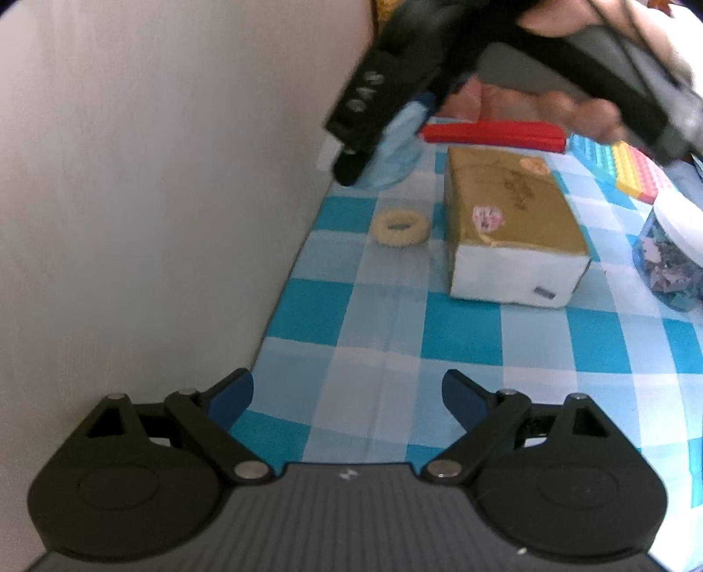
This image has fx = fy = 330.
Question: Judging by depth only, is point (139,350) nearer to the viewer than point (469,258)?
Answer: Yes

Question: When you look at this photo, can you tell me which of the two, point (547,208) or point (585,157), is positioned farther away from the camera that took it?
Answer: Point (585,157)

Question: Distance of point (261,81) from camera < 10cm?
Answer: No

